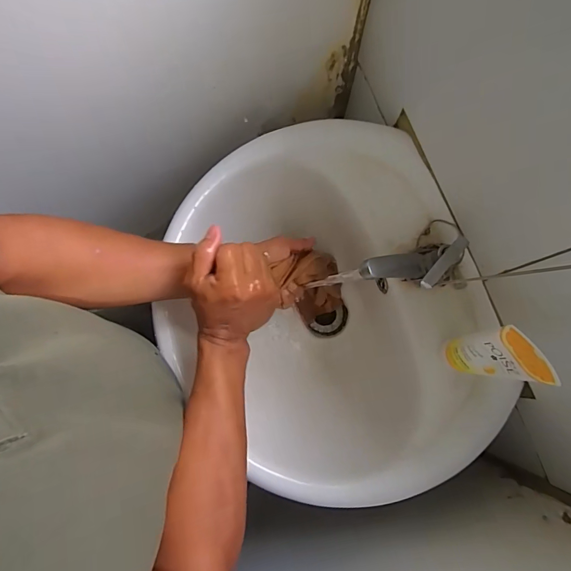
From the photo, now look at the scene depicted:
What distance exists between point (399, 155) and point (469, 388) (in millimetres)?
314

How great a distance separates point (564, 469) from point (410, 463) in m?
0.190

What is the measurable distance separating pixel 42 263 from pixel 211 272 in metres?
0.144

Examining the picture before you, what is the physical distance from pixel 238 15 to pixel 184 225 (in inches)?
9.78

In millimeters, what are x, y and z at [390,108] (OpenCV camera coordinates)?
(179, -300, 638)

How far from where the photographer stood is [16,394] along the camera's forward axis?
7.99 inches

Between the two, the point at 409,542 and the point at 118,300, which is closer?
the point at 118,300

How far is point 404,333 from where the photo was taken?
54.5 centimetres

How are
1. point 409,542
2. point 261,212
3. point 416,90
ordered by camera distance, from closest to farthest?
1. point 409,542
2. point 261,212
3. point 416,90

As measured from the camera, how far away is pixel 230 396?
35.5 cm

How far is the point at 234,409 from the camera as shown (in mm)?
353

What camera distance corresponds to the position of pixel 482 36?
54.7cm

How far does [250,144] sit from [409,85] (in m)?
0.303

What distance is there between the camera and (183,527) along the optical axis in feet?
0.960

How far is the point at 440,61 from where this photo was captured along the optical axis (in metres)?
0.581

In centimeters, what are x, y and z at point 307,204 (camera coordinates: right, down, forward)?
(3.2, -11.7, 54.4)

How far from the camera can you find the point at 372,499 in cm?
41.4

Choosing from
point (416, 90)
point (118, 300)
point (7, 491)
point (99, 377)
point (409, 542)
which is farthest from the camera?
point (416, 90)

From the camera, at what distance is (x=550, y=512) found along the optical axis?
394 millimetres

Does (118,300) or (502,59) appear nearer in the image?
(118,300)

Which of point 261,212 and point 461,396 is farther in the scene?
point 261,212

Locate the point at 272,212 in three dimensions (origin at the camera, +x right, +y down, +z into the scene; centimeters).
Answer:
(-1.9, -10.6, 54.8)

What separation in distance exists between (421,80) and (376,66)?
3.18 inches
